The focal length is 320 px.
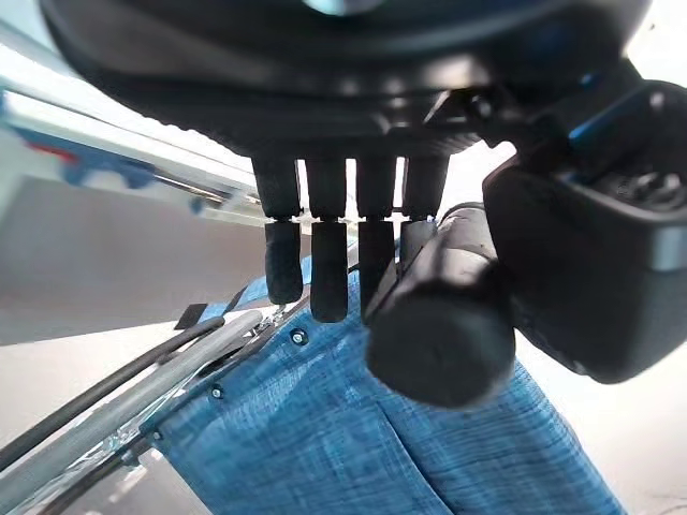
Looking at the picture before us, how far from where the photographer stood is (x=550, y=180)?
0.202ft

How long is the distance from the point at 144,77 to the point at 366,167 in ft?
0.213

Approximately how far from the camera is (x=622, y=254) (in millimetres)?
56

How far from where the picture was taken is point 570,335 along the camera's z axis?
0.068m

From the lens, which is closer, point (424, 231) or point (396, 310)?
point (396, 310)

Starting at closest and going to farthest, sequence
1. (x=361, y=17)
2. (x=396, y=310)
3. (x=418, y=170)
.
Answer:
(x=361, y=17) → (x=396, y=310) → (x=418, y=170)

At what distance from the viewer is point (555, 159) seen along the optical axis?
0.063 metres

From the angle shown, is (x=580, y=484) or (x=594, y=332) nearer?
(x=594, y=332)

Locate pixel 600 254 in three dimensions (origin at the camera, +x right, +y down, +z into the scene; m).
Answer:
(0.044, -0.003, 0.059)

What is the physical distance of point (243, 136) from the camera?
68mm

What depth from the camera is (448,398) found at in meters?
0.069

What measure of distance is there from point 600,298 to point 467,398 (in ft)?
0.104

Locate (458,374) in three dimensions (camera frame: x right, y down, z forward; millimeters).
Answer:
(20, 21, 66)

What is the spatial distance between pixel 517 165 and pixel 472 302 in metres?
0.029

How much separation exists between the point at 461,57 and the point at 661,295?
52 mm

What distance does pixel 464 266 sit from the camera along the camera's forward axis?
0.248ft

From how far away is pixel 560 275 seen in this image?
0.067m

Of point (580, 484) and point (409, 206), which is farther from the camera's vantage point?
point (580, 484)

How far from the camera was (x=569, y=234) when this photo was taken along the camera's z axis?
62 mm

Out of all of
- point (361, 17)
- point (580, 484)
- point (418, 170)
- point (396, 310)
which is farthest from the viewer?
point (580, 484)

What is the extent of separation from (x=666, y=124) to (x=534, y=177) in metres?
0.025

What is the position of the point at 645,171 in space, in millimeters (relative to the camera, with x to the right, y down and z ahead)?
(54, -19, 61)

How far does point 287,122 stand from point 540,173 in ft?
0.162
